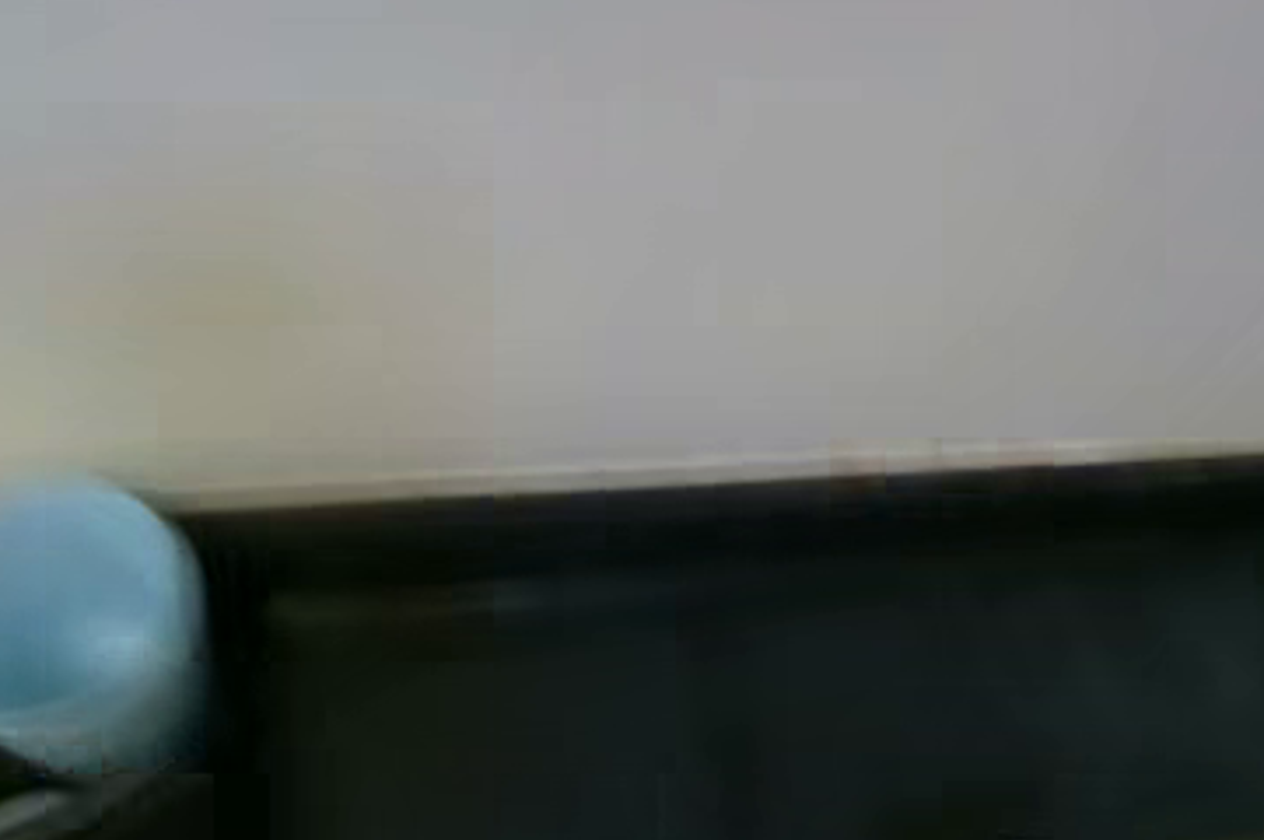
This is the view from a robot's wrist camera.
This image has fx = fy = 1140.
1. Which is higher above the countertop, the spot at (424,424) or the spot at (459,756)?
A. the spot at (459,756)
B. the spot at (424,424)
B
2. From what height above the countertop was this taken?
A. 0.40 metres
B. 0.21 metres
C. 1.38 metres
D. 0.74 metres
A
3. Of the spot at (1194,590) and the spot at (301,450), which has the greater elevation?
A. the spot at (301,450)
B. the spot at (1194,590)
A
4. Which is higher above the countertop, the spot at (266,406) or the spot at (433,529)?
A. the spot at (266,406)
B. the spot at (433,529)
A
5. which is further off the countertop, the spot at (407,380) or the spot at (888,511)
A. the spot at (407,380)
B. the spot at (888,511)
A
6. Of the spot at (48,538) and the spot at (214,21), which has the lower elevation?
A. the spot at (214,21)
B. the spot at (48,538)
B
